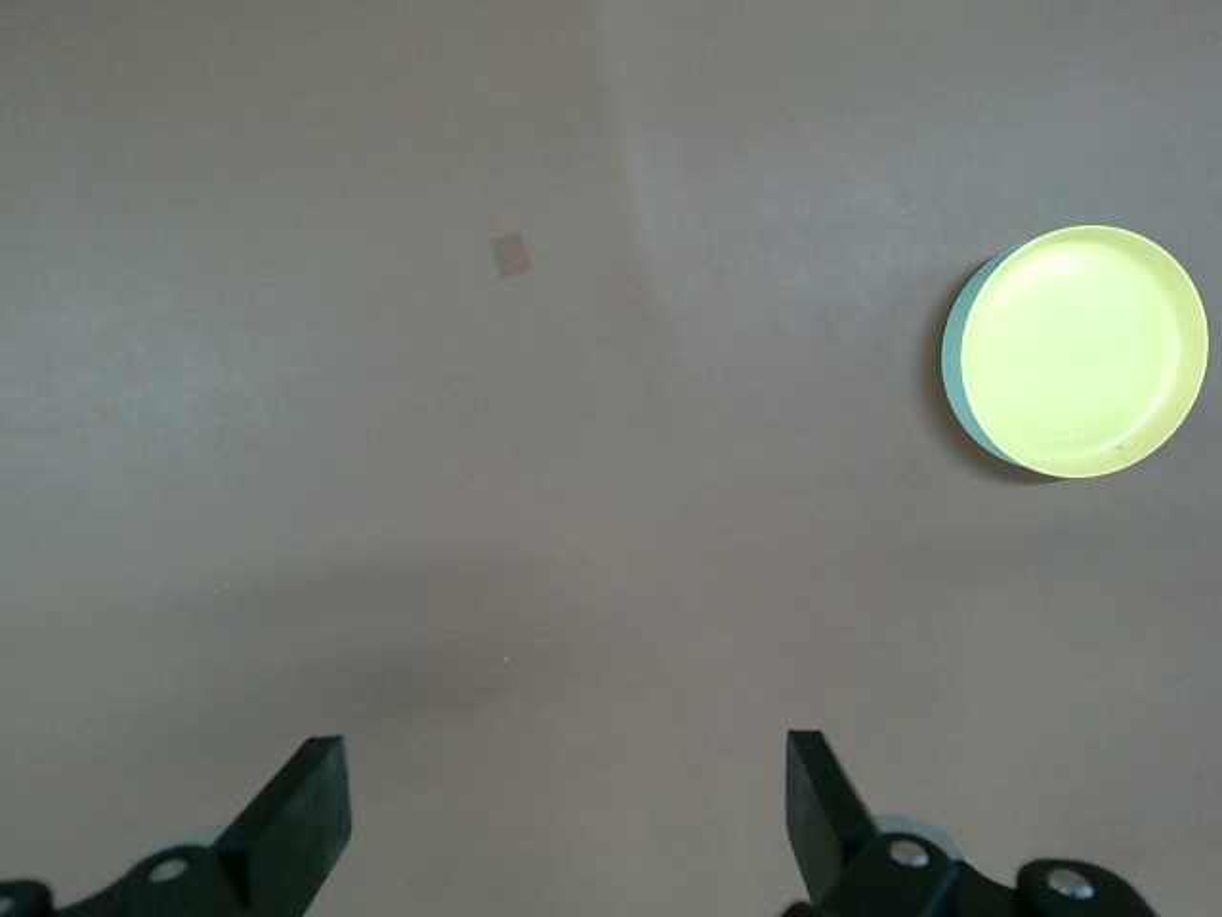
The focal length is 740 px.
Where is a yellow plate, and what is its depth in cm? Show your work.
Location: (1083, 352)
Edges: (1084, 226), (1084, 476)
Span in pixels = 476 - 226 = 250 px
True span: about 18.7 cm
Depth = focal length * true span / span in pixels = 740 * 18.7 / 250 = 55.4 cm
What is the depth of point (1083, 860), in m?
0.62
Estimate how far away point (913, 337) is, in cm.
57.3
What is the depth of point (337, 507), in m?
0.58
